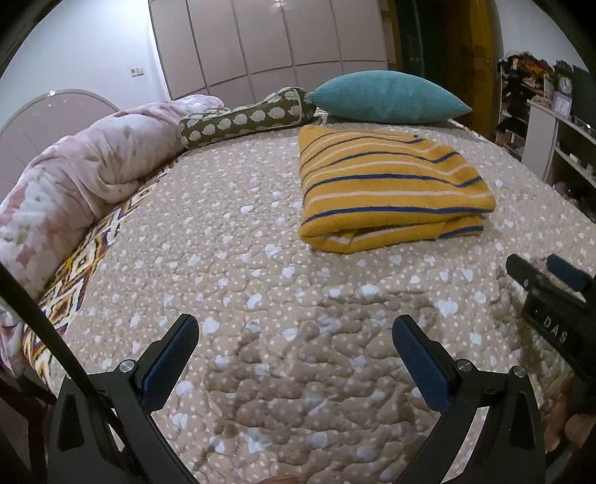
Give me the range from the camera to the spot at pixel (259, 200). The z-distance from the camera to the spot at pixel (259, 200) is 30.9 centimetres.
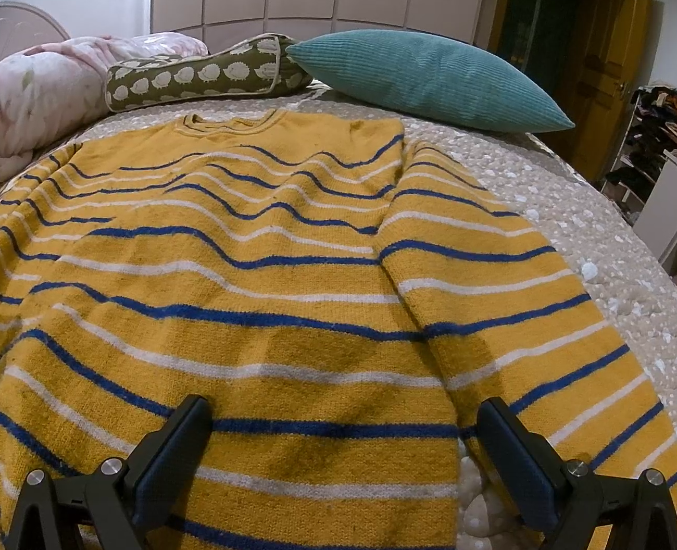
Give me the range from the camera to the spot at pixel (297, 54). The z-distance from the camera to the spot at pixel (297, 54) is 37.3 centimetres.
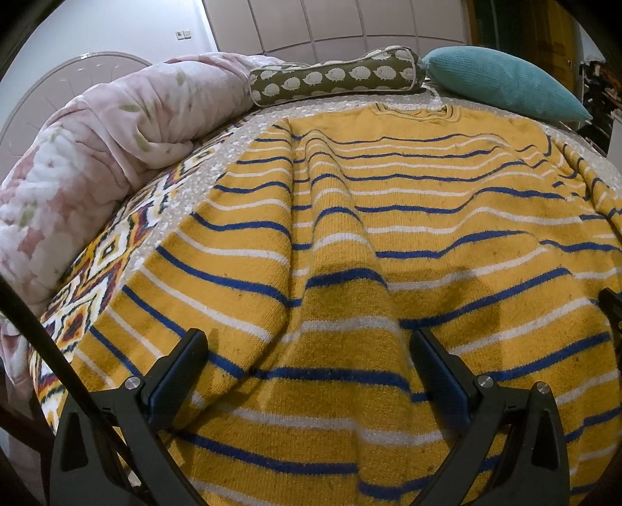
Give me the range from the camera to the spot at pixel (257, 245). The z-distance from the camera to the spot at pixel (257, 245) is 14.8 centimetres.
